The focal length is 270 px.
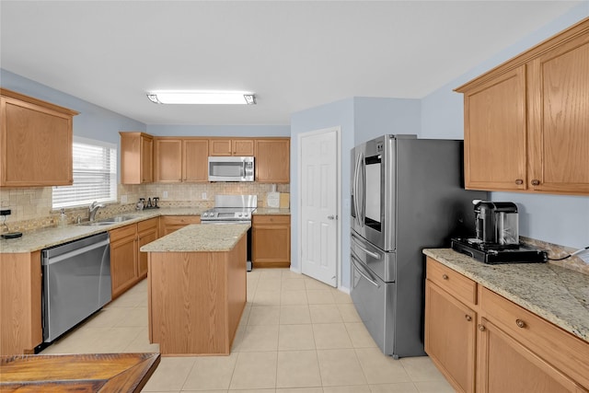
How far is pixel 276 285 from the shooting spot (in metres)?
3.66

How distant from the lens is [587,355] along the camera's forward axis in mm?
964

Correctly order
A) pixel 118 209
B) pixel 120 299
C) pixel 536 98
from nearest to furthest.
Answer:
pixel 536 98 < pixel 120 299 < pixel 118 209

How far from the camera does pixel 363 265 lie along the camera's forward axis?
2588 millimetres

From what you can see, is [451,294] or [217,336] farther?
[217,336]

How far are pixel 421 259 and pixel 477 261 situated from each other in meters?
0.42

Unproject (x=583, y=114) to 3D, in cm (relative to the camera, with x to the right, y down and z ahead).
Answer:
(135, -38, 127)

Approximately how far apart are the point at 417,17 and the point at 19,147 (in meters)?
3.30

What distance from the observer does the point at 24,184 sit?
7.87 ft

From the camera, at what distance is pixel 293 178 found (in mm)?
4109

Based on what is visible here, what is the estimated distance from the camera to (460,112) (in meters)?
2.63

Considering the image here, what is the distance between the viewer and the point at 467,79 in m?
2.58

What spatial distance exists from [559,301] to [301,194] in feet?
9.90

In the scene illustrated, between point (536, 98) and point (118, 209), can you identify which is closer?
point (536, 98)

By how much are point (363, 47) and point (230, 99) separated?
1.75m

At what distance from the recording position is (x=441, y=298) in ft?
6.12

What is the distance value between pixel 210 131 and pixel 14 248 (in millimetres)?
3337

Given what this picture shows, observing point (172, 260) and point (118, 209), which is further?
point (118, 209)

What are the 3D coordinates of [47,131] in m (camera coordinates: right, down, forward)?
(-2.35, -0.62, 2.59)

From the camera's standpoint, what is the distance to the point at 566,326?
102 centimetres

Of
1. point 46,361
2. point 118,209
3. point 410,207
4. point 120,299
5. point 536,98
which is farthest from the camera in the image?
point 118,209

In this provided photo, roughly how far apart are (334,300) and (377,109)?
2.35 m

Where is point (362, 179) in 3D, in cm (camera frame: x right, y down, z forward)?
(63, -16, 256)
